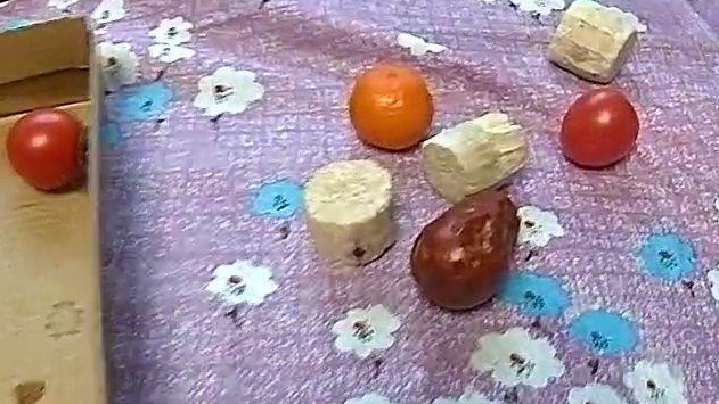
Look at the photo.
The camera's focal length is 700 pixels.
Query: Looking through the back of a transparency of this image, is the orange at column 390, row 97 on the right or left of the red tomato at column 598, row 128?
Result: Right
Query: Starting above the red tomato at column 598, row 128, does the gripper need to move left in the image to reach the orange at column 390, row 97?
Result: Yes
